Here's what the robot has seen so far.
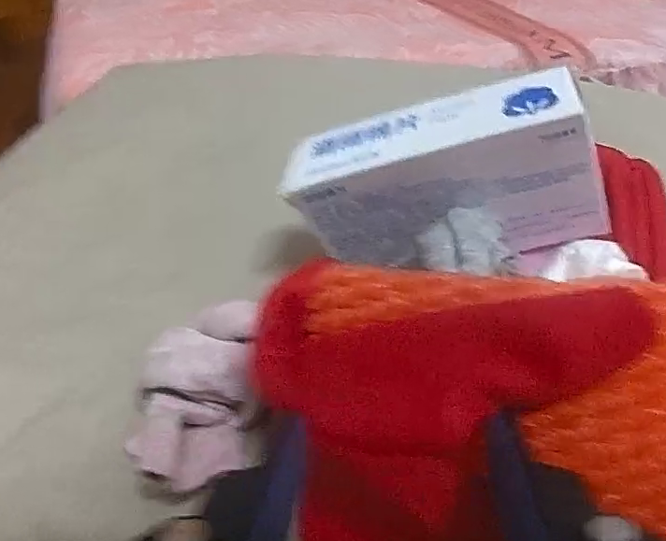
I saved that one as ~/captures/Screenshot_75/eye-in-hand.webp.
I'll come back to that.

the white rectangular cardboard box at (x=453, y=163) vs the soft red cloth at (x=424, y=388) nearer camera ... soft red cloth
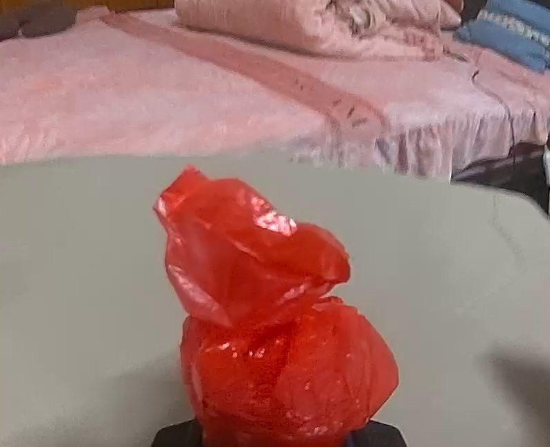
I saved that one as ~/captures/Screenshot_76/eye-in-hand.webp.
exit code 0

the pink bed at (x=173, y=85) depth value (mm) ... 714
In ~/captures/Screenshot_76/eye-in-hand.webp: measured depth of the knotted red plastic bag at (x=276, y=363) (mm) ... 80
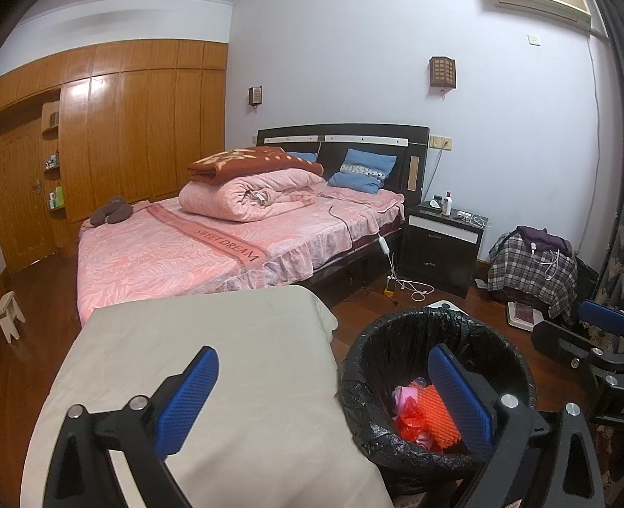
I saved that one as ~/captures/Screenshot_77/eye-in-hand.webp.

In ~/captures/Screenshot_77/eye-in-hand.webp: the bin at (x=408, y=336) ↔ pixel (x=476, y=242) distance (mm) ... 1122
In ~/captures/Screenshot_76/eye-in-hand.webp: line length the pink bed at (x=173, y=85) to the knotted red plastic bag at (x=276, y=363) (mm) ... 713
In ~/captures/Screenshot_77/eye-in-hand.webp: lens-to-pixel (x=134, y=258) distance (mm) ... 886
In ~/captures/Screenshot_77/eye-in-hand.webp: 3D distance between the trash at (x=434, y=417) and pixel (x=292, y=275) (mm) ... 825
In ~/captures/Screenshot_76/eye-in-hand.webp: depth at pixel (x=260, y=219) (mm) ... 83
